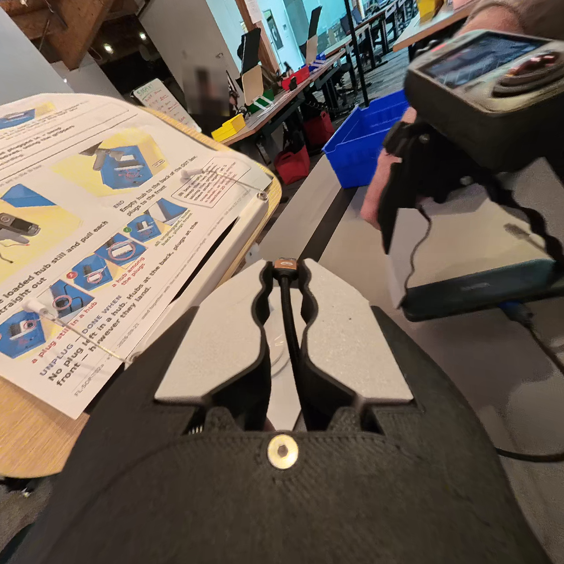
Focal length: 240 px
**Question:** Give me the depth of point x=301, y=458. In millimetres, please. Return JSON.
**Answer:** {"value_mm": 48}

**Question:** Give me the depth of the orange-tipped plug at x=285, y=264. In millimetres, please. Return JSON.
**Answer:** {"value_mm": 132}

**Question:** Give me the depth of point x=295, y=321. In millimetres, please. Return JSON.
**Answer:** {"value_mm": 353}

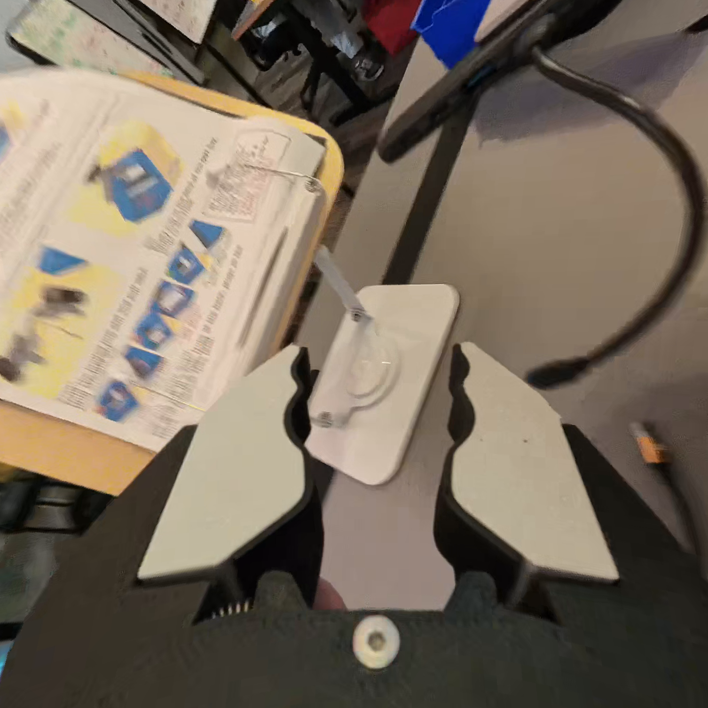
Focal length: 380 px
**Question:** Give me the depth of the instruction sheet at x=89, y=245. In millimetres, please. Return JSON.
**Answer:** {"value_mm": 319}

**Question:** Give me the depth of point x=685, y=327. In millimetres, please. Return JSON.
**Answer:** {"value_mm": 248}

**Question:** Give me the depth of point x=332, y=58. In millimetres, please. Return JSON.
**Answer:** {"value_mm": 2268}

